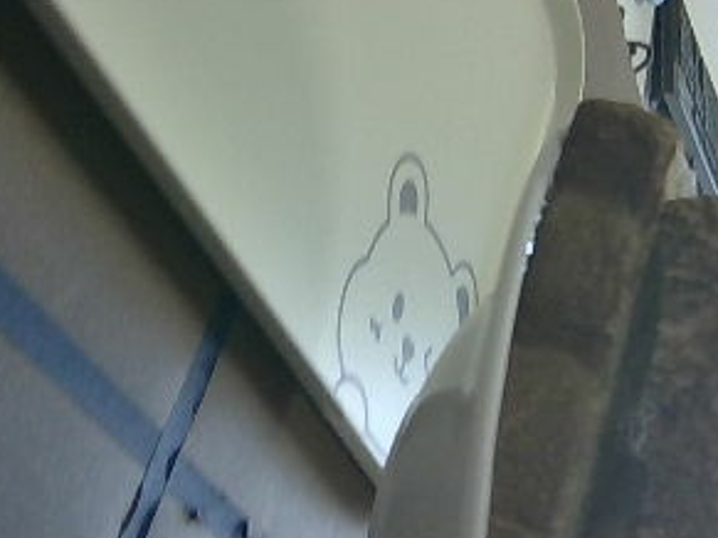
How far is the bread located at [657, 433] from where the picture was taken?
165 millimeters
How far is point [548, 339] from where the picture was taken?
171 millimeters
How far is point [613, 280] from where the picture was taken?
176 millimeters
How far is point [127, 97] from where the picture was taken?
257 millimeters
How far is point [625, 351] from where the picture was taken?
172 millimeters
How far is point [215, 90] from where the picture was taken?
299 millimeters
